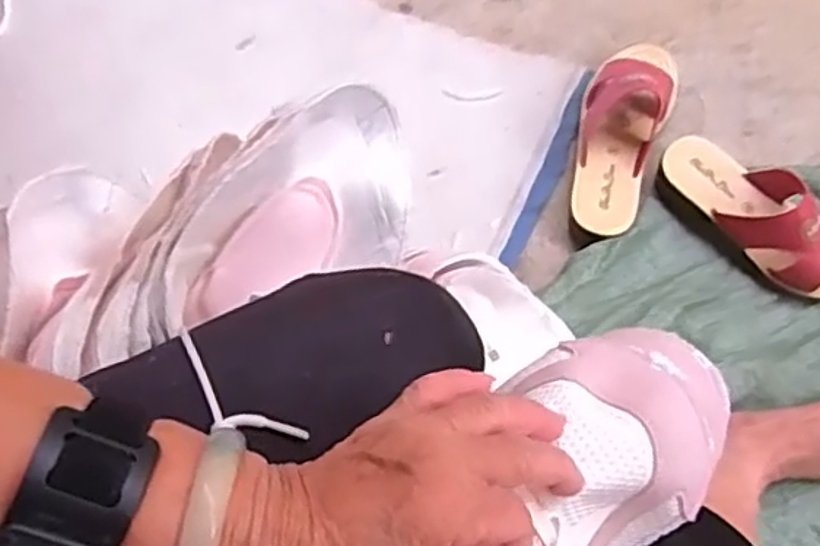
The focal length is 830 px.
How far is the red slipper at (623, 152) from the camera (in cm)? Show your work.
Opposite edges: (647, 43), (583, 235)
Physical size across the line of sight ≈ 20.3 cm
Size in pixels = √((647 - 583)² + (235 - 43)²) = 202 px
Distance = focal length · physical size / size in pixels = 830 · 20.3 / 202 = 83.4 cm
